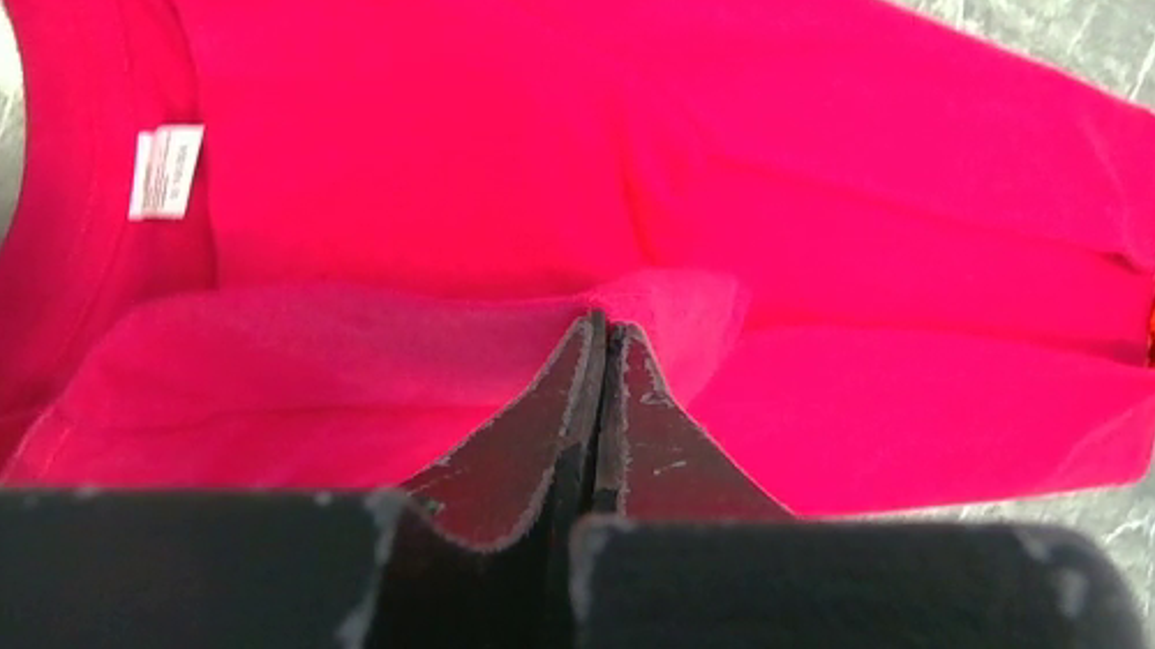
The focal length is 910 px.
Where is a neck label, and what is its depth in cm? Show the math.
Location: (169, 169)
Opposite edges: (160, 219), (171, 125)
Size in pixels = sqrt((171 - 160)**2 + (219 - 125)**2) = 95 px
Physical size ~ 2.8 cm
Depth = focal length * physical size / size in pixels = 910 * 2.8 / 95 = 26.8 cm
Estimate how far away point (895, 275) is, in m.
0.465
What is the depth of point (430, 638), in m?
0.045
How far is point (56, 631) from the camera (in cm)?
3.1
